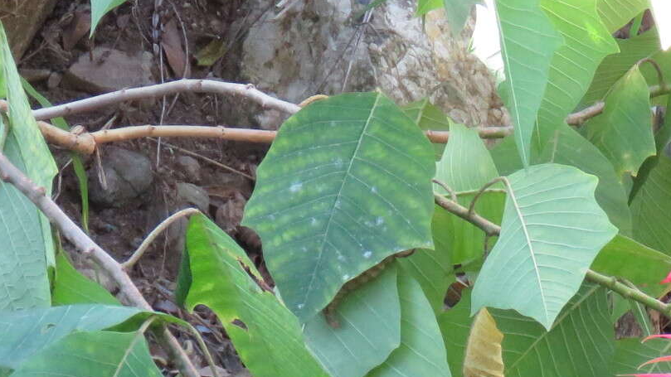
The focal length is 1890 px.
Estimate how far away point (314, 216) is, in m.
1.135
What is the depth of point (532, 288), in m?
1.109
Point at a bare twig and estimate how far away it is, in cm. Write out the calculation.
Pixel: (167, 90)
Edge pixels: (32, 113), (297, 103)
Apparent span = √((297 - 32)² + (113 - 103)²) = 265 px
Actual span ≈ 18.0 cm
Distance = focal length · actual span / apparent span = 1890 · 18.0 / 265 = 128.4 cm
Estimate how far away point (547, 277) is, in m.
1.110
